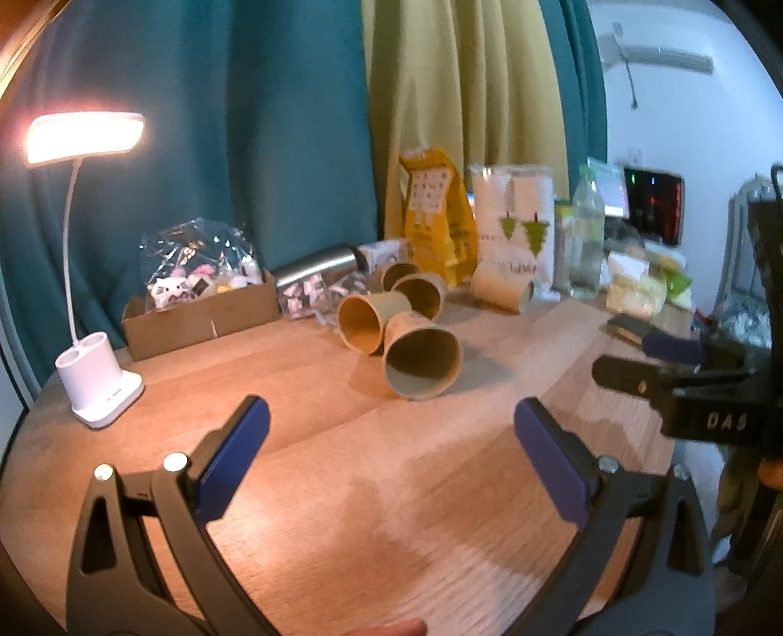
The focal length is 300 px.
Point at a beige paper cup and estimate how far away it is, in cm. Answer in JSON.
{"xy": [422, 354], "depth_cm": 31.5}
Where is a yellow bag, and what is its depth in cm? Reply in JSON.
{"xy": [439, 217], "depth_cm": 52.0}
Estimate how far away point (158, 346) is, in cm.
34.7
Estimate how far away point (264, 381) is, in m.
0.305
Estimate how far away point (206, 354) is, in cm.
36.0
